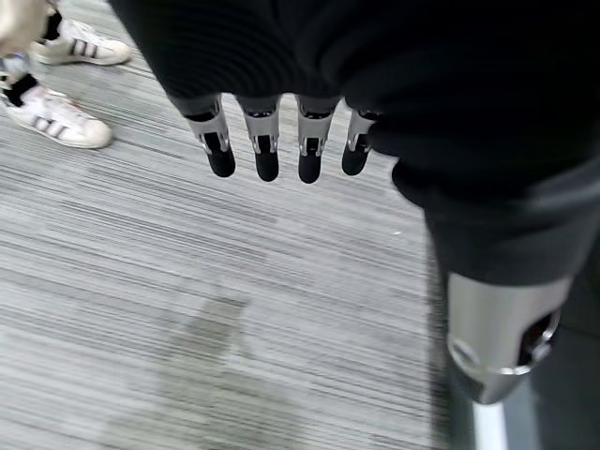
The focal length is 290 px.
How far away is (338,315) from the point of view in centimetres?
66.2

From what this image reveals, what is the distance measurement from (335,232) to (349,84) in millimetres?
716

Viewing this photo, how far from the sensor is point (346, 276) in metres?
0.72

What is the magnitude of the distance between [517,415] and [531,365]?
0.57m

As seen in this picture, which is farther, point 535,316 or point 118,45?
point 118,45

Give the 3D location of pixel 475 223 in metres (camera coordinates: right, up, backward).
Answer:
(0.031, 0.003, -0.055)

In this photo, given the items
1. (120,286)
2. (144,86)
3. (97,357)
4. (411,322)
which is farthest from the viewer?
(144,86)

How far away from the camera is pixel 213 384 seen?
0.54 meters

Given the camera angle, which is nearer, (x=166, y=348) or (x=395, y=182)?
(x=395, y=182)

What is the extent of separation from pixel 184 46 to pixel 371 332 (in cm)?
66.4

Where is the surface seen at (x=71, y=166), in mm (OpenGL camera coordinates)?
(-551, 176, -692)

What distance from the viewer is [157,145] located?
2.554 ft

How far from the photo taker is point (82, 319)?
54.5 centimetres

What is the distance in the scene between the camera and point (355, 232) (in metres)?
0.79

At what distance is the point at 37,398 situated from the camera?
474 mm

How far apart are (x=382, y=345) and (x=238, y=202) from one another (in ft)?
1.59

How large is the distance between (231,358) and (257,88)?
0.57m

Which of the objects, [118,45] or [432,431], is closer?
[432,431]

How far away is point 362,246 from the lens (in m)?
0.77

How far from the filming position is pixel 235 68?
7.5 cm

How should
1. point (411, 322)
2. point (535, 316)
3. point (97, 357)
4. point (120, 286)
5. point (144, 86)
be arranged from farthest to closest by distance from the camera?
1. point (144, 86)
2. point (411, 322)
3. point (120, 286)
4. point (97, 357)
5. point (535, 316)

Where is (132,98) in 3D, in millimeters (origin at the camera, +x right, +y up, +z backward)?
(-495, 405, -841)

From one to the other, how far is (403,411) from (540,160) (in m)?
0.67
